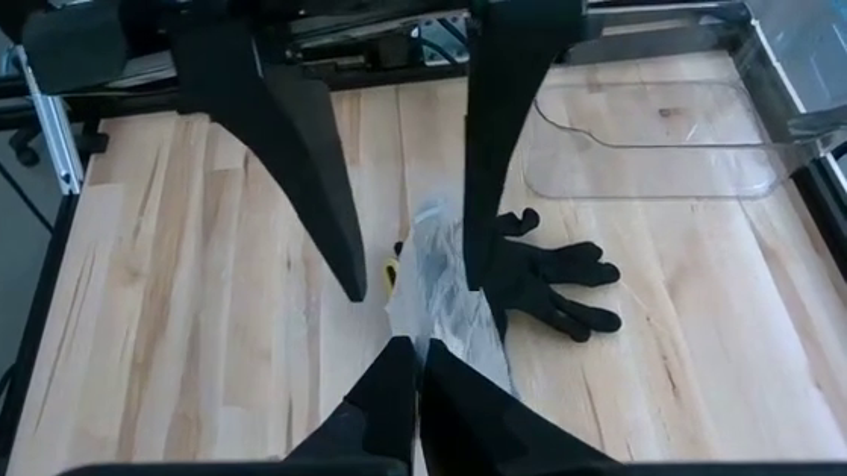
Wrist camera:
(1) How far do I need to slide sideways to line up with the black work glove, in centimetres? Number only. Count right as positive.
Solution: 12.1
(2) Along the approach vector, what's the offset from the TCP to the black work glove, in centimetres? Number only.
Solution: 29.1
